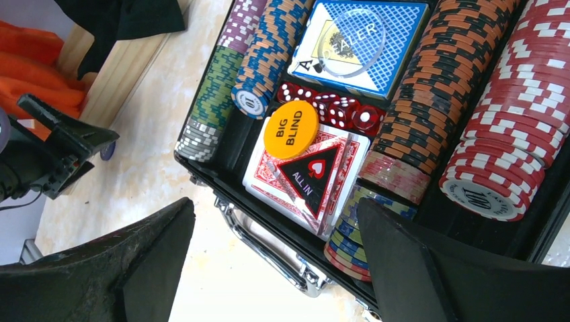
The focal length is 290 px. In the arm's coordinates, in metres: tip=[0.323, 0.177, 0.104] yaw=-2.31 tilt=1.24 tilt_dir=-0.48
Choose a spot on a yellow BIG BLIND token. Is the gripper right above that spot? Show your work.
Yellow BIG BLIND token: pixel (292, 127)
Where the gripper would land: (330, 213)
Gap right in the image ≈ -0.025 m
Gap up in the image ≈ 0.064 m
Image right, in the arm's axes = (cos(yaw), sin(yaw)) = (cos(-2.31), sin(-2.31)) = (-0.674, -0.739)
Image up, in the arm's axes = (-sin(yaw), cos(yaw)) = (0.739, -0.674)
Move = gap right × image right + gap up × image up = -0.025 × (-0.674, -0.739) + 0.064 × (0.739, -0.674) = (0.064, -0.025) m
New position = tip + move = (0.323, 0.177) + (0.064, -0.025) = (0.387, 0.152) m
Distance to move = √(0.064² + (-0.025)²) = 0.069 m
Lined up (within 0.02 m)? 0.069 ≥ 0.02, so no
